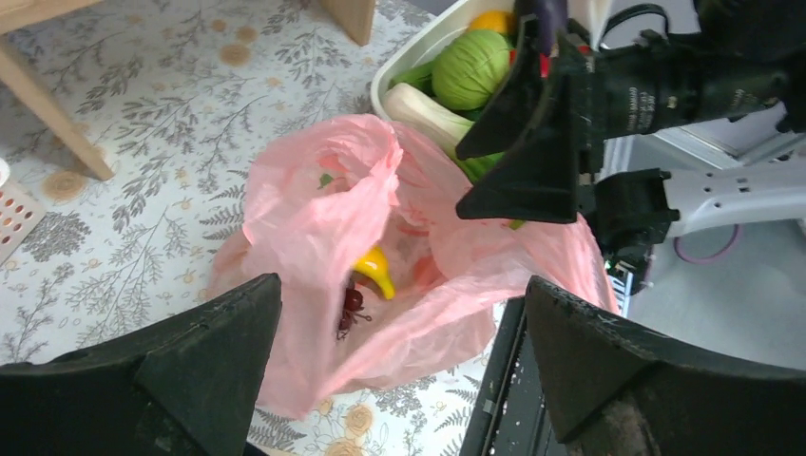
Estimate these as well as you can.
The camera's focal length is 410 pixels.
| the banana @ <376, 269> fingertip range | 11.5 inches |
